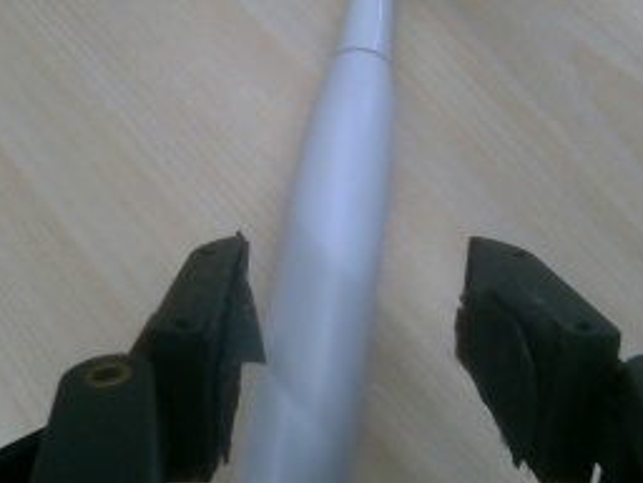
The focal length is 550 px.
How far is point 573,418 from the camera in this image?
2.85 inches

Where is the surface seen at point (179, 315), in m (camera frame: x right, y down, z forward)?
(-0.019, 0.010, 0.074)

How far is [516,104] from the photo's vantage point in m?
0.16

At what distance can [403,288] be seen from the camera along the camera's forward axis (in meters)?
0.15

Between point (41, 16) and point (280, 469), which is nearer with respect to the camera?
point (280, 469)

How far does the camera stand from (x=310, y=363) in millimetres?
120

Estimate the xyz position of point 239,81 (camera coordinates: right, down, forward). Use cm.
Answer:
(-2.4, -4.7, 16.1)

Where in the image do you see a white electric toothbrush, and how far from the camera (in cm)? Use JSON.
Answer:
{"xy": [327, 318], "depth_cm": 12.8}

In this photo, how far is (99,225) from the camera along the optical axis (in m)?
0.15

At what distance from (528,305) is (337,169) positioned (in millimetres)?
73

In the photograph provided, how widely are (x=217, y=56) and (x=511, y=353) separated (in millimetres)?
124

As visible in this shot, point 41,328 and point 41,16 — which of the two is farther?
point 41,16

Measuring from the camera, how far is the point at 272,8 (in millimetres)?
167

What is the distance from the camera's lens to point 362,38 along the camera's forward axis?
0.522 feet

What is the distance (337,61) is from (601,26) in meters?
0.08

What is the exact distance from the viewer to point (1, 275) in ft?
0.48

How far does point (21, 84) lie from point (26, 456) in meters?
0.13

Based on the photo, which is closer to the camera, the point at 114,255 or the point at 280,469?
the point at 280,469
